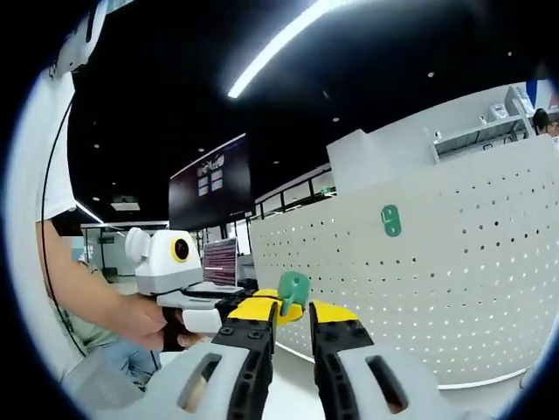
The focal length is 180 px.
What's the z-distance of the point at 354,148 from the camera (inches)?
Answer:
107.2
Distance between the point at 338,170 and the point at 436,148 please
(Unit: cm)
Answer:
165.8
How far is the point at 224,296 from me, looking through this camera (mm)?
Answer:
167
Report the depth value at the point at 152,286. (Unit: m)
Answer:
0.130
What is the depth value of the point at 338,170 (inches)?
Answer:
116.1
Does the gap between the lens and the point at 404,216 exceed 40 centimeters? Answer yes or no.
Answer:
No
